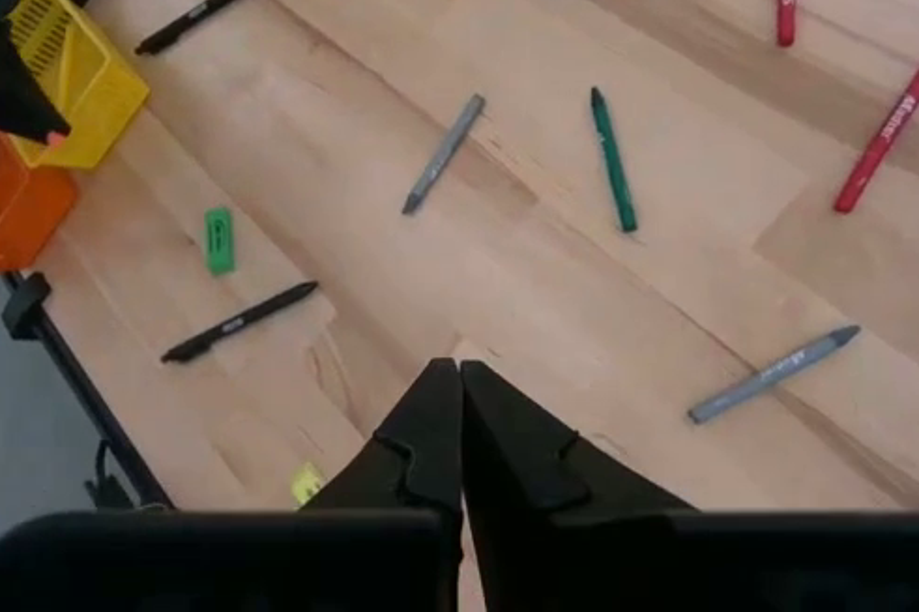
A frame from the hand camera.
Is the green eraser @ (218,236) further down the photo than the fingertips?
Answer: no
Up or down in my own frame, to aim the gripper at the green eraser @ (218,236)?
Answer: down
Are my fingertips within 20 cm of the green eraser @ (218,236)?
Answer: no
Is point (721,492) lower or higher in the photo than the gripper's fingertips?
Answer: lower
